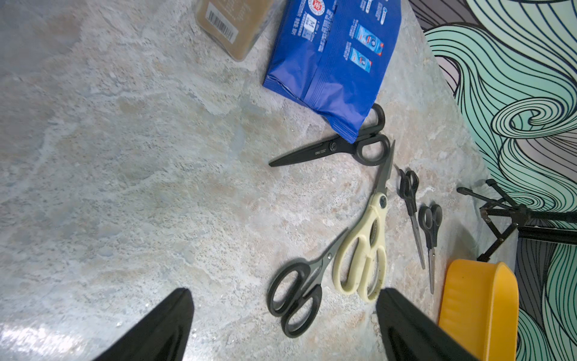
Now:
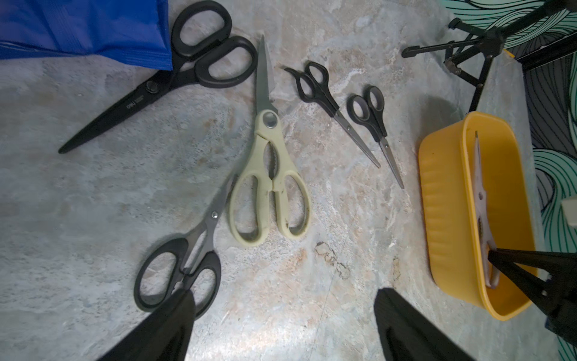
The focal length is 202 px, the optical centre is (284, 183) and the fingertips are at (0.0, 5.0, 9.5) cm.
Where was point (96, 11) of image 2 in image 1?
[340, 93]
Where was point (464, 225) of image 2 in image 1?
[477, 350]
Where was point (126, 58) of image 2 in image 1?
[333, 124]
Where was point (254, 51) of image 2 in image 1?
[388, 149]
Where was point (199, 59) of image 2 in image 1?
[362, 141]
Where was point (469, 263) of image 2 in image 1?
out of view
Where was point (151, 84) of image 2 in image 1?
[334, 145]
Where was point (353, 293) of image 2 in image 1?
out of view
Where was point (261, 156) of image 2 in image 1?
[370, 226]
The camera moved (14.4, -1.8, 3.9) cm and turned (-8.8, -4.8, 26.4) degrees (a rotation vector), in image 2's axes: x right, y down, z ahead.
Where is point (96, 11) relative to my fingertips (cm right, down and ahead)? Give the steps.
In image 1: (340, 93)
Lens distortion: small
Corrected for the turn = (340, 93) rotated by (8.8, 4.8, -26.4) degrees = (305, 29)
Shift in x = 305 - 96 = 209 px
Pixels from centre = 305 - 284 = 21 px
Depth = (focal length · move right - pixels from centre · move ahead) / shift = (202 · 14.4 - 21 · 3.9) / 209 = (2908.8 - 81.9) / 209 = 2826.9 / 209 = 13.5 cm
Right of the camera ≈ -12.6 cm
Down from the camera ≈ -10.8 cm
Offset = (right, down, depth) - fingertips = (-12.6, -10.8, 13.5) - (0.0, 5.0, 9.5) = (-12.6, -15.8, 4.0) cm
Between the fingers? no
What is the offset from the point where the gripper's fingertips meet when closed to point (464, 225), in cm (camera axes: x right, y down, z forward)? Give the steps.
In image 1: (477, 350)
Lens distortion: small
Corrected for the turn = (477, 350) rotated by (8.8, 4.8, -26.4) degrees = (545, 214)
Shift in x = 545 - 464 = 81 px
Pixels from centre = 545 - 284 = 261 px
Depth = (focal length · move right - pixels from centre · move ahead) / shift = (202 · 14.4 - 261 · 3.9) / 81 = (2908.8 - 1017.9) / 81 = 1890.9 / 81 = 23.3 cm
Right of the camera ≈ 20.8 cm
Down from the camera ≈ 4.5 cm
Offset = (right, down, depth) - fingertips = (20.8, 4.5, 23.3) - (0.0, 5.0, 9.5) = (20.8, -0.5, 13.8) cm
Between the fingers? no
